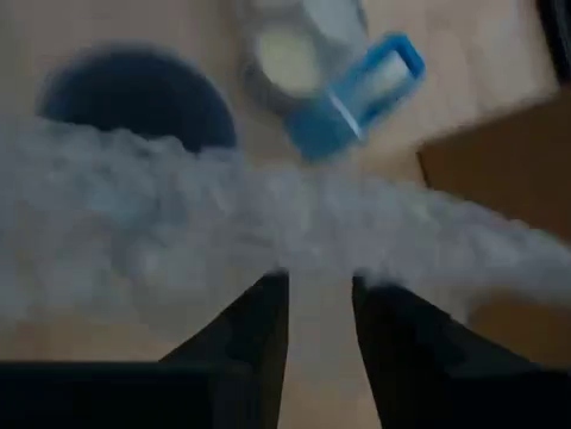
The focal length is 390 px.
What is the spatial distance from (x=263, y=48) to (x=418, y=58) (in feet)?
0.414

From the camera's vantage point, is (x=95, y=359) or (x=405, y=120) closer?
(x=95, y=359)

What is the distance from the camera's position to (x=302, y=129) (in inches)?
12.08

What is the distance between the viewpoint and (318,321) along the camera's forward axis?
1.002 feet

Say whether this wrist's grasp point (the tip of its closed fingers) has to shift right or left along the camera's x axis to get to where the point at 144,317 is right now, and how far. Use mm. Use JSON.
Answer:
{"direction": "left", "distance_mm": 103}

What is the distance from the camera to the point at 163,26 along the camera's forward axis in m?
0.280

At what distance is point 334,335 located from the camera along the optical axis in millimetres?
310

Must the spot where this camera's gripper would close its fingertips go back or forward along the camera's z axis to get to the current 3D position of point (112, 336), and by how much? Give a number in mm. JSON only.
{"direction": "forward", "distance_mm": 132}

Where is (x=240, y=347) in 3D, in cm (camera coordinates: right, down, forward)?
(-0.7, 2.1, 6.1)

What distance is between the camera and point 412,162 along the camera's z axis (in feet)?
1.211

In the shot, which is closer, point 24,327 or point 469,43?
point 24,327

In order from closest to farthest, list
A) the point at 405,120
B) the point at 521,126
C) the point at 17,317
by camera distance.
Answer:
the point at 17,317, the point at 521,126, the point at 405,120

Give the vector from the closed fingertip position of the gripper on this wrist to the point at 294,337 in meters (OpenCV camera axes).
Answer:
(-0.003, 0.075, 0.185)

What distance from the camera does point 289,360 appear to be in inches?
11.42

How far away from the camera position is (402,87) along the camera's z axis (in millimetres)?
306

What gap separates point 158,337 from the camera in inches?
10.00

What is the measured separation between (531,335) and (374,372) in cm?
30.9

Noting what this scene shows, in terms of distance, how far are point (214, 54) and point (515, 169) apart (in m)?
0.247

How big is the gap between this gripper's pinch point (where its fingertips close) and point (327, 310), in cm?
21.1

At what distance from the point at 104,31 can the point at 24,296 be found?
0.589 ft

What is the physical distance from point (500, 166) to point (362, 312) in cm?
26.5

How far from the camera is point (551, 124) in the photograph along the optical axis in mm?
263

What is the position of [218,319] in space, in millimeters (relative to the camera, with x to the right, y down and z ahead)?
(-12, 19, 71)

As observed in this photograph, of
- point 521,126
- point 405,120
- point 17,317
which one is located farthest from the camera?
point 405,120

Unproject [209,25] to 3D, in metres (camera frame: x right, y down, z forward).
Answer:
(-0.059, -0.146, 0.297)

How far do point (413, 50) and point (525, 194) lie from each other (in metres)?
0.142
